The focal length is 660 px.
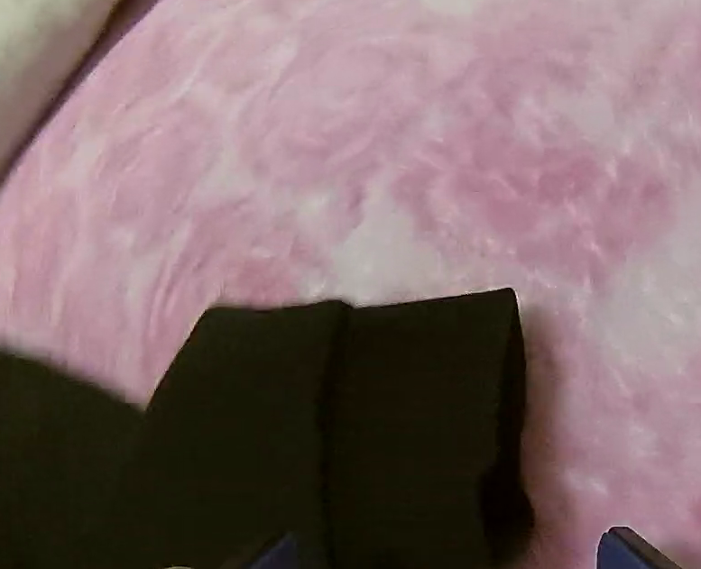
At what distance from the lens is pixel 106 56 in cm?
55.4

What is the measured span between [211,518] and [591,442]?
0.12 metres

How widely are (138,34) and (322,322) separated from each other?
433mm

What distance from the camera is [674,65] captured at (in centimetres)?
23.2

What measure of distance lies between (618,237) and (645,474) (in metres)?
0.08

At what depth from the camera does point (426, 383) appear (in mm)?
184

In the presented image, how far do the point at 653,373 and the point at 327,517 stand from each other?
10.8 cm

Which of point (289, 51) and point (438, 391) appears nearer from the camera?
point (438, 391)

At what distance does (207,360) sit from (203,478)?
0.04 metres

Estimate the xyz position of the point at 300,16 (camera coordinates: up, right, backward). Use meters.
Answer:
(0.164, -0.033, -0.392)

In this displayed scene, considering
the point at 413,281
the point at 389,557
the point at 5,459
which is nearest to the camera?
the point at 389,557

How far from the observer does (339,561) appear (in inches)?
6.77

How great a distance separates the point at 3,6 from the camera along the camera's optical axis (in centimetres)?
55.3

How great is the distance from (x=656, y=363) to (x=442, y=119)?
0.471 feet

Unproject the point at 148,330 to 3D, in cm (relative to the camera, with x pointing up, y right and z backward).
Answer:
(-2.2, -10.7, -34.8)

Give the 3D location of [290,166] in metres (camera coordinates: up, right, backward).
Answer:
(0.058, -0.030, -0.331)

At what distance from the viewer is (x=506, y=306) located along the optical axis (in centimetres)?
19.0

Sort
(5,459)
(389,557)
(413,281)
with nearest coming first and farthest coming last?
(389,557) → (413,281) → (5,459)

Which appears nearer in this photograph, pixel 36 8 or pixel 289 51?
pixel 289 51

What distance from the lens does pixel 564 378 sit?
20.8 centimetres

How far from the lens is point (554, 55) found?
269 millimetres

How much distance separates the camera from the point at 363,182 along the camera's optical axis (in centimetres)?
29.6

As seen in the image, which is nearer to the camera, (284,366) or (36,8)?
(284,366)
